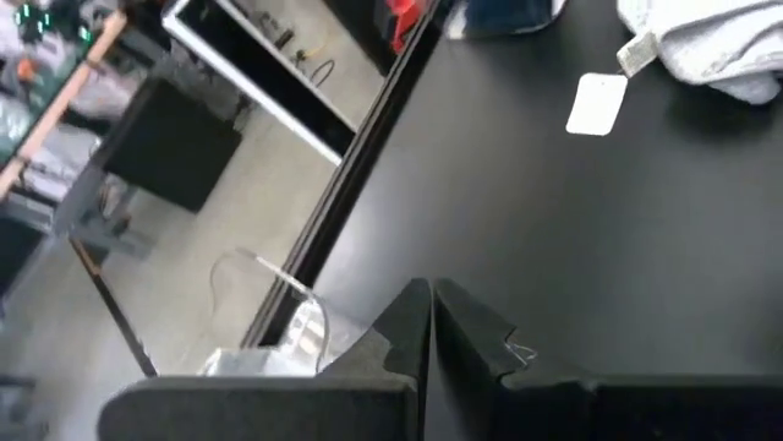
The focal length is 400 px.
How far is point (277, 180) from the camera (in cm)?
213.3
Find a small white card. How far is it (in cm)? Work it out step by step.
Location: (602, 87)
Opposite edges: (575, 98), (617, 110)
Size in pixels = √((617 - 575)² + (110 - 98)²) = 44 px
Physical size ≈ 3.6 cm
Distance = focal length · physical size / size in pixels = 400 · 3.6 / 44 = 32.7 cm
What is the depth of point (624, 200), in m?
0.285
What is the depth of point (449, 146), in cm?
40.3
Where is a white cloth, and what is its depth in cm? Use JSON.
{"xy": [718, 36], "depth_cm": 24.9}
